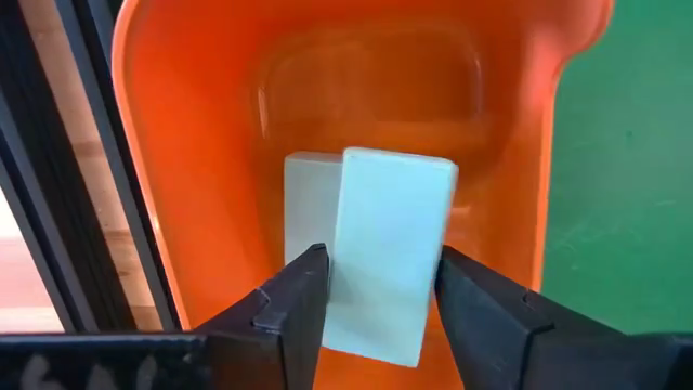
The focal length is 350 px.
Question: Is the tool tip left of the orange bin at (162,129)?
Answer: nope

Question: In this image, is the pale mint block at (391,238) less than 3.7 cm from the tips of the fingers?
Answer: yep

